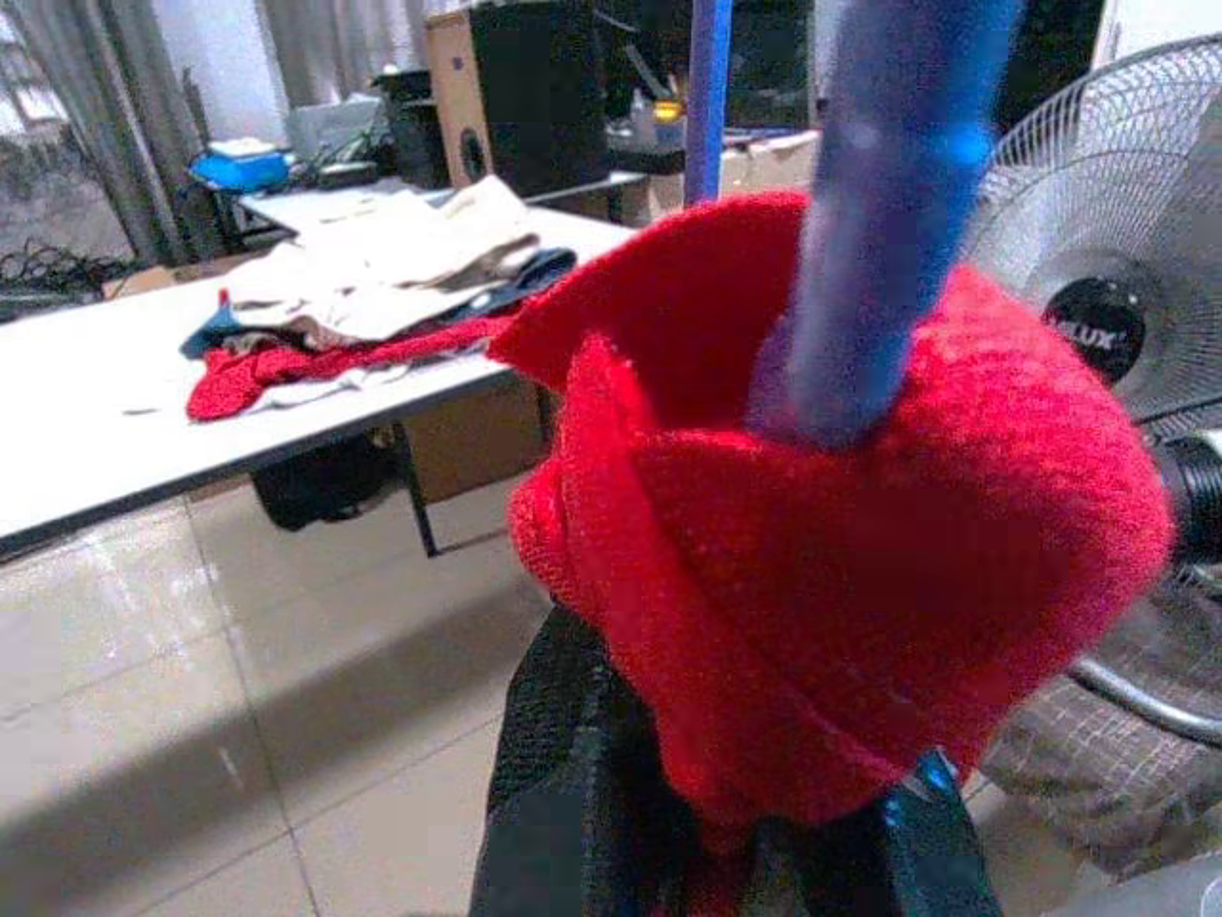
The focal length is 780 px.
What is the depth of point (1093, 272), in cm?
63.6
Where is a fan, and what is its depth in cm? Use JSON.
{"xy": [1096, 224], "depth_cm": 62.7}
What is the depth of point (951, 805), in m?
0.065
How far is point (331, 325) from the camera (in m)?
0.783
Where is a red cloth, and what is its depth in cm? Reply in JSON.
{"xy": [821, 616], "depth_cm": 5.2}
